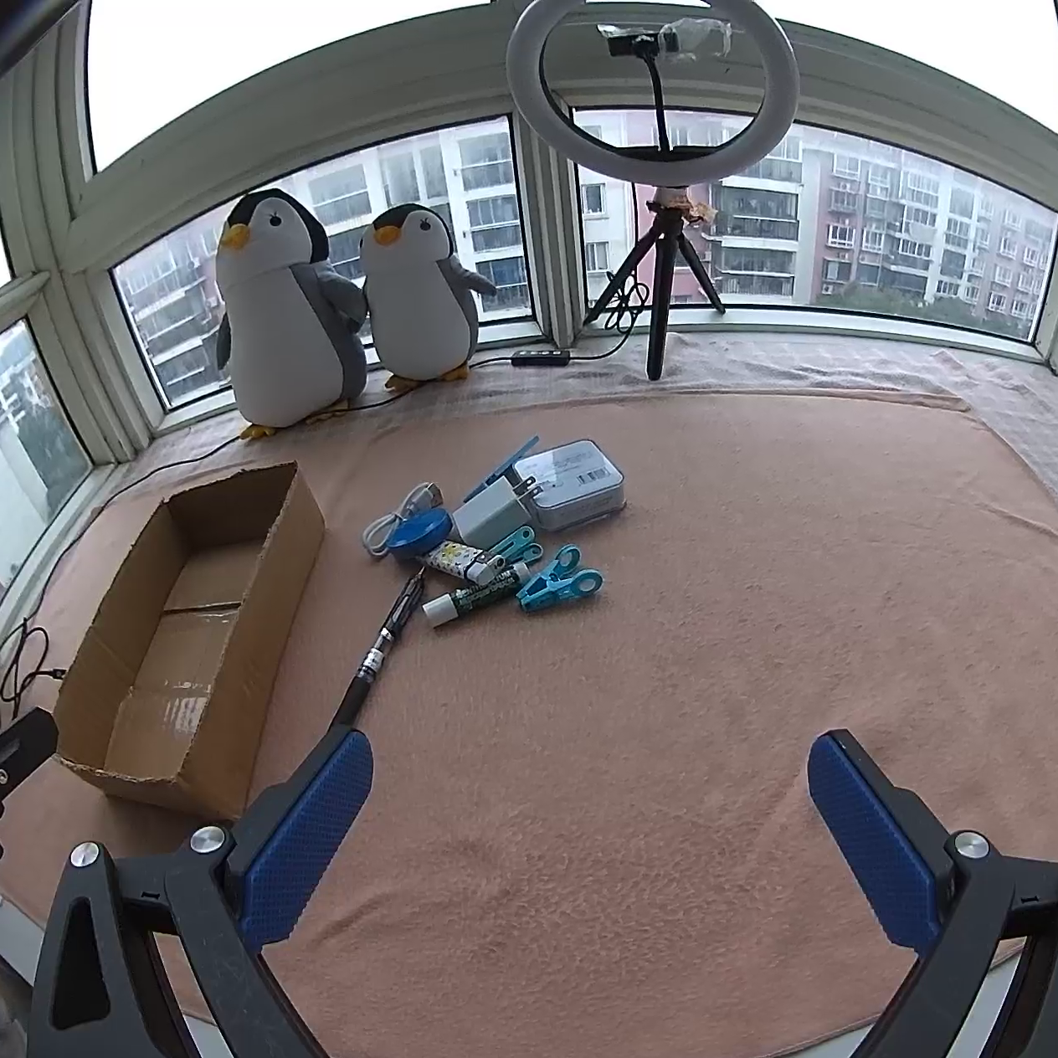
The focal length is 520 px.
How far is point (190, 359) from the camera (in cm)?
57.8
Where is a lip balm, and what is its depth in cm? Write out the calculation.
Pixel: (471, 598)
Opposite edges: (426, 618), (530, 572)
Size in the image = √((530 − 426)² + (618 − 572)²) = 114 px
Real size ≈ 7.1 cm
Distance = focal length × real size / size in the image = 520 × 7.1 / 114 = 32.4 cm
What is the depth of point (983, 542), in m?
0.334
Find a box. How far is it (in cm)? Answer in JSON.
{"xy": [169, 681], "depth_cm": 29.1}
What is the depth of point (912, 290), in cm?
61.5
